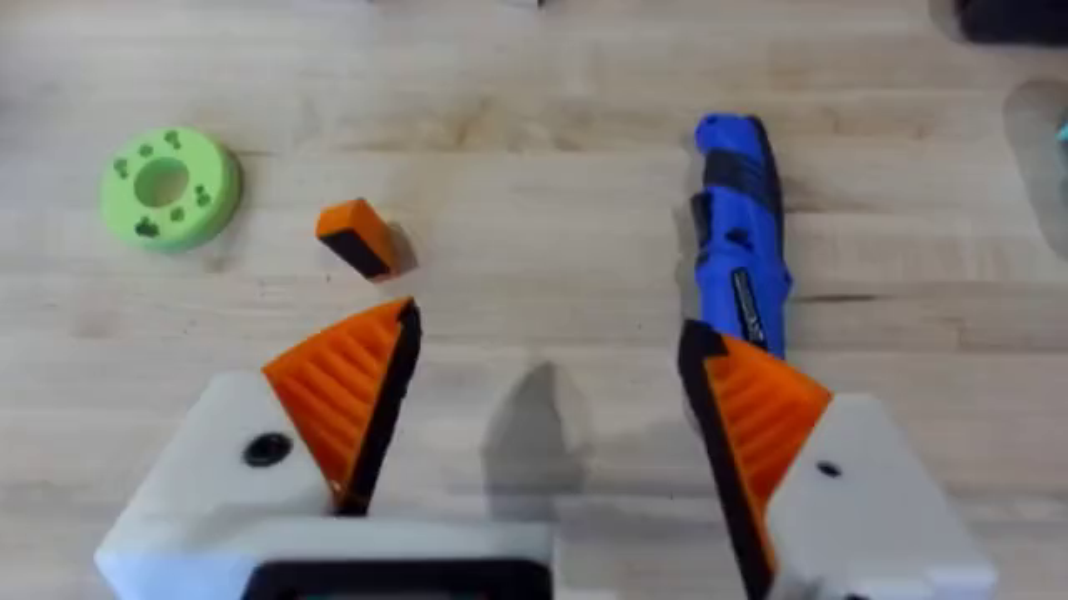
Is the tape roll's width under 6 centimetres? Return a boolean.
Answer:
false
